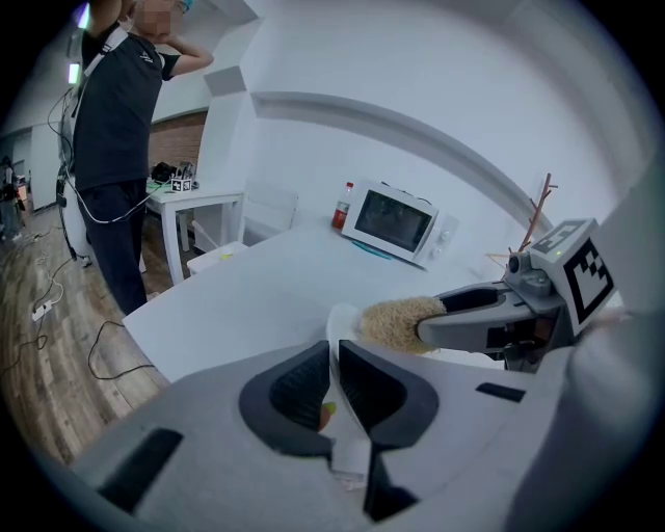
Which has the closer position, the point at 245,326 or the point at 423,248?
the point at 245,326

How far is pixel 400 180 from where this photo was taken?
0.883 meters

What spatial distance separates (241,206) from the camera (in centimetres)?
88.8

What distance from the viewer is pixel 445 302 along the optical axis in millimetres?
157

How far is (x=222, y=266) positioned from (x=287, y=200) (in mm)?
650

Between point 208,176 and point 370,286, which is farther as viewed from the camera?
point 208,176

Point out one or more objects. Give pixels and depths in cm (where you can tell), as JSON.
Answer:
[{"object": "plate", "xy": [339, 330]}, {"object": "scrubber", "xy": [400, 324], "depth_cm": 14.2}]

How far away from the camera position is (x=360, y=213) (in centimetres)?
58.9

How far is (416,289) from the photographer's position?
1.455ft

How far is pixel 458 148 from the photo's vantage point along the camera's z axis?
67.1cm

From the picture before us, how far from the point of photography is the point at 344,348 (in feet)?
0.318

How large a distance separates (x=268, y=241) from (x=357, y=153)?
0.871 meters

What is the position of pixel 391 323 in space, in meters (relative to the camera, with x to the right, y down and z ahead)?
(0.059, 0.060, 0.149)

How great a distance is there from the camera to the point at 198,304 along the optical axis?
17.6 cm

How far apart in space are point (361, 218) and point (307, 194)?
610 mm

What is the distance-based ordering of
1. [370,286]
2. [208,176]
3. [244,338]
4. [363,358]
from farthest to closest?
[208,176], [370,286], [244,338], [363,358]

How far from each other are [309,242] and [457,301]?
0.417 meters

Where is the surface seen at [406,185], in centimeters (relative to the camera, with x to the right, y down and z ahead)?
(47.2, -51.2, 88.6)
